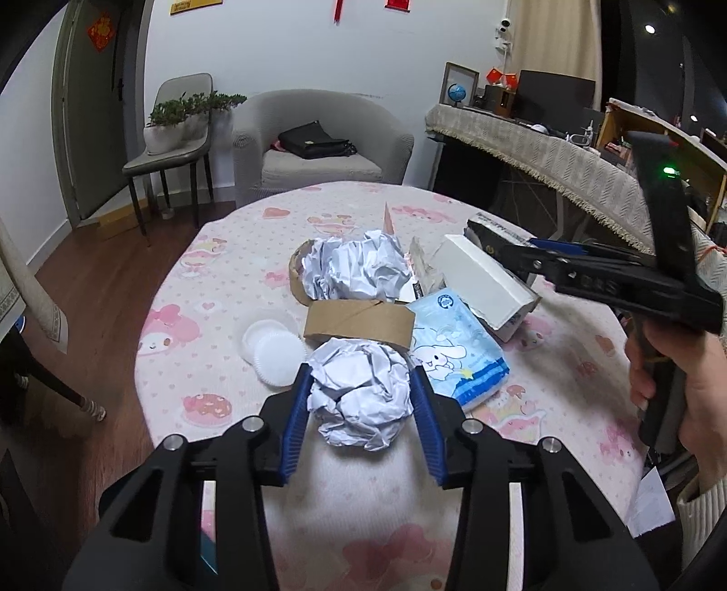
- estimated depth of the crumpled white paper ball at column 358, row 390 (mm): 111
- Distance (pixel column 548, row 217, the crumpled white paper ball at column 358, row 390) (mm): 1533
- camera depth of pixel column 433, row 177 (mm): 1424
- nearer of pixel column 428, row 340 and pixel column 233, row 82: pixel column 428, row 340
- range pixel column 323, row 500 to pixel column 433, row 177 (mm): 1595
